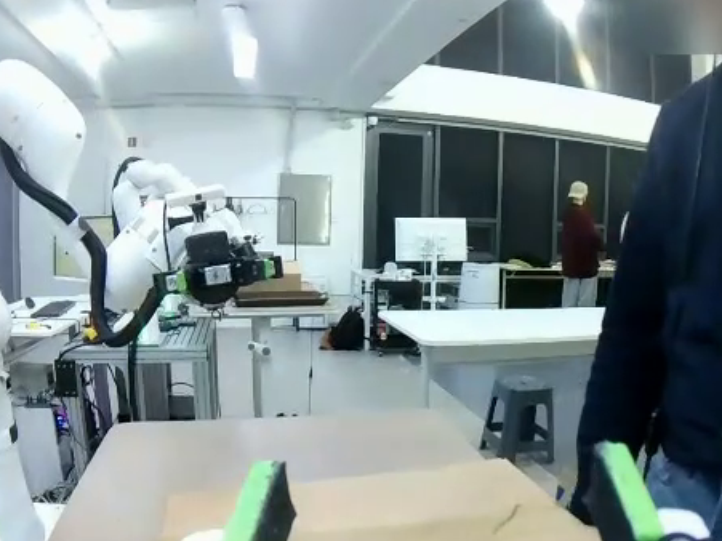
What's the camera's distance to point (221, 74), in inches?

170.5 in.

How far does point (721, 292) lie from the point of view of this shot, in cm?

46.8 cm.

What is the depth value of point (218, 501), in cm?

49.3 cm.

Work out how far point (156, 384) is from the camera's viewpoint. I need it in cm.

248.6 cm.

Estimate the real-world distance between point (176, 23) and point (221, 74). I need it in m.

1.021 m.

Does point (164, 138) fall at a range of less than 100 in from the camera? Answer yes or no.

No.

